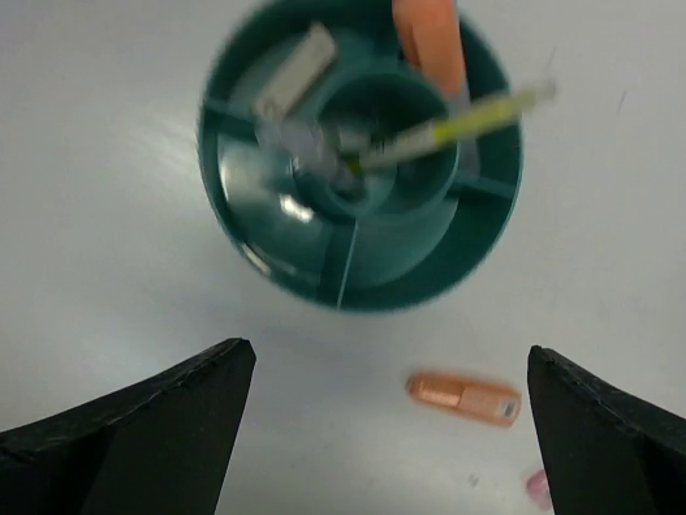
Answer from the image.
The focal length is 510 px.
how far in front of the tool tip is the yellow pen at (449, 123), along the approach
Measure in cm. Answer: ~10.4 centimetres
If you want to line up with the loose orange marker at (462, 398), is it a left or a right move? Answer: right
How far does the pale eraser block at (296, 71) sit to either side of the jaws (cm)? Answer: left: 5.1 centimetres
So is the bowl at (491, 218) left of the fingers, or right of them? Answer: right
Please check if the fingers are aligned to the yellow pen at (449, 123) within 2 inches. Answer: yes
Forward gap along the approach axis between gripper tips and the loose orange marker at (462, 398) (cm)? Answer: ~9.1 centimetres
